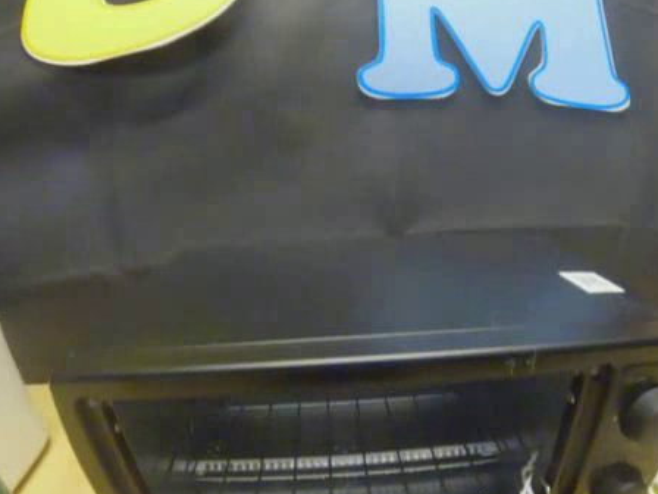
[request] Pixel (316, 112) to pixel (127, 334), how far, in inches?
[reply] Roughly 14.2 in in a straight line.
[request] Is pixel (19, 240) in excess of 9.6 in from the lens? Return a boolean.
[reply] true
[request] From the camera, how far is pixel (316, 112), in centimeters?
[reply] Its depth is about 50.9 cm.
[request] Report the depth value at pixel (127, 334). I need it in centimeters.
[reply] 24.3 cm from the camera.
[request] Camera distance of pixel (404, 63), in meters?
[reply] Its depth is about 0.501 m.
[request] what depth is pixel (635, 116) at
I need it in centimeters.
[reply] Roughly 51.6 cm from the viewpoint.
